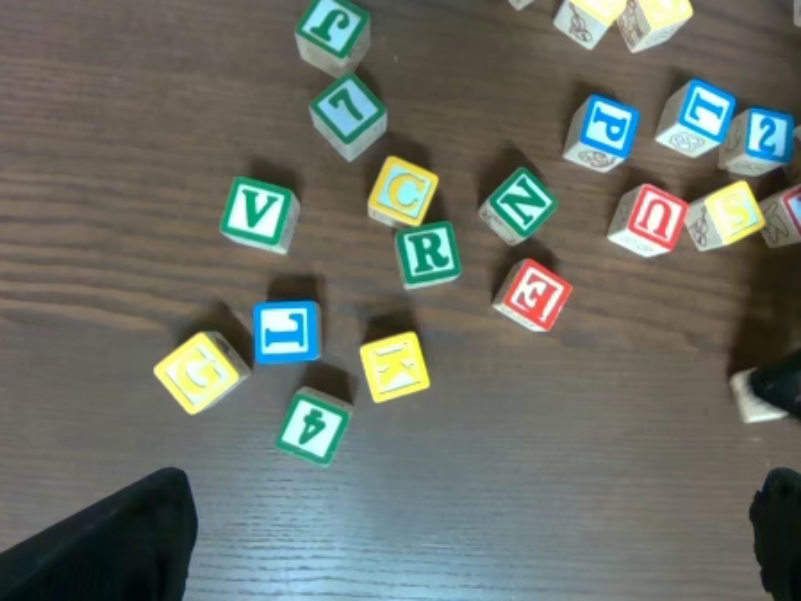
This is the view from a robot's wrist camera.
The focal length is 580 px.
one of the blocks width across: 1.2 inches
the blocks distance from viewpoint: 12.0 inches
